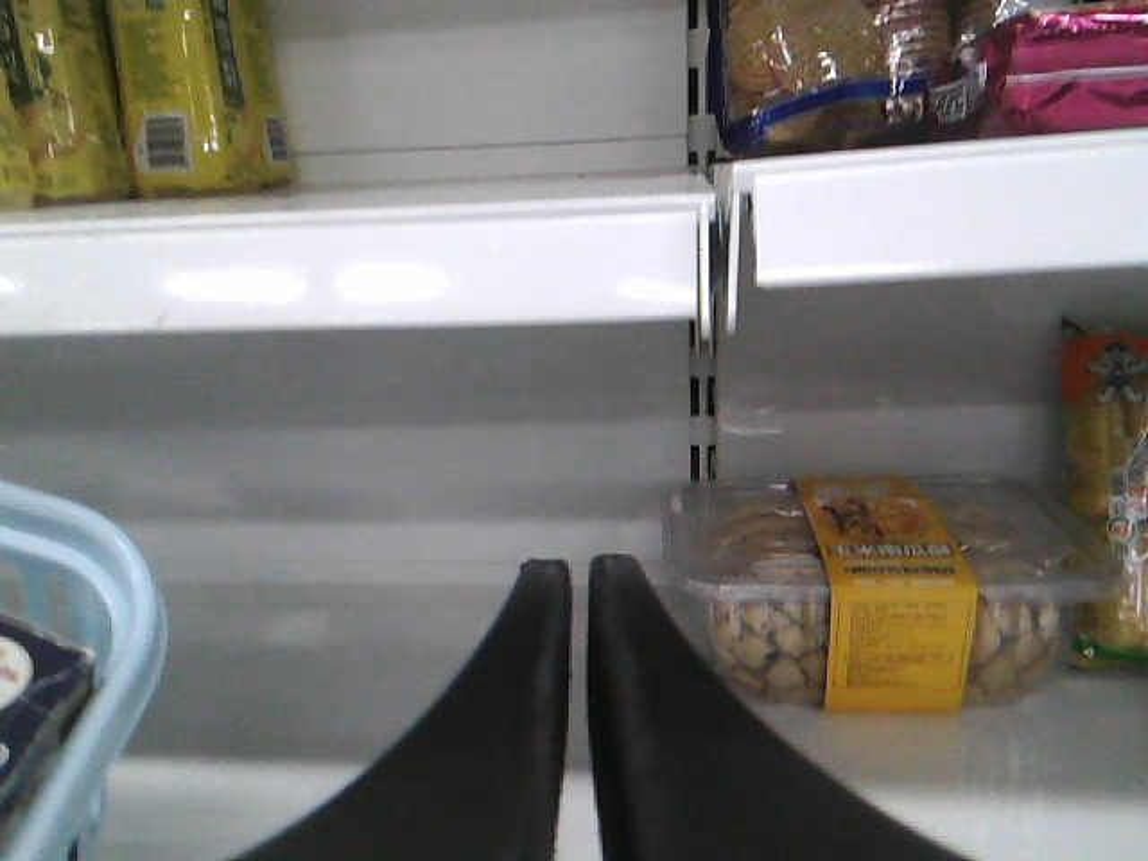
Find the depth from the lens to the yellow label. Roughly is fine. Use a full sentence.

Looking through the camera, the yellow label is about 454mm away.

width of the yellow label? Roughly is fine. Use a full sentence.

The physical width of the yellow label comes out to 72mm.

